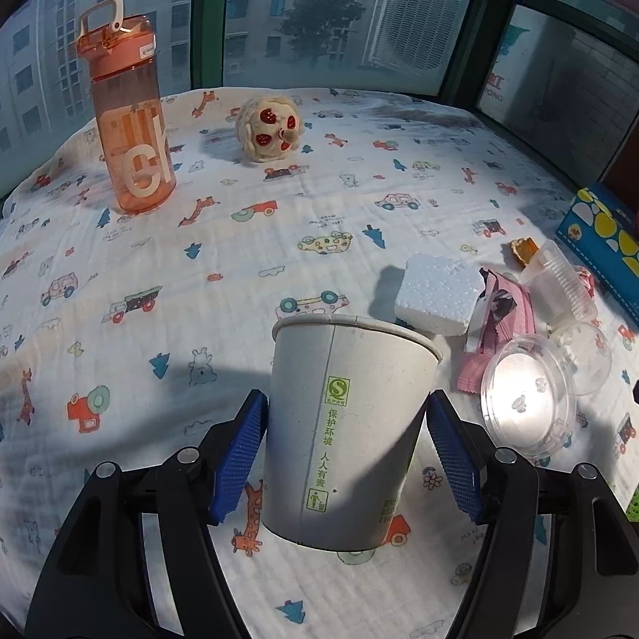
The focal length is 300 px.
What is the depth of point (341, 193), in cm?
31.3
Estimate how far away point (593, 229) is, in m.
0.300
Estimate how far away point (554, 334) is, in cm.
25.2
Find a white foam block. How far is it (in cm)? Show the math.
Pixel: (437, 295)
Edge pixels: (401, 282), (476, 304)
Span in the image = √((476 − 401)² + (304 − 282)²) = 78 px
Physical span ≈ 5.9 cm
Depth = focal length × physical span / span in the image = 300 × 5.9 / 78 = 22.7 cm
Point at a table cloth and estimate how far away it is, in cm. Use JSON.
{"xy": [149, 295], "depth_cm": 20.7}
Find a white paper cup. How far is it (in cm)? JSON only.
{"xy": [346, 433], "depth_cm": 9.2}
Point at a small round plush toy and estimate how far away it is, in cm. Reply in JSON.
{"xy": [270, 128], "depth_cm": 28.6}
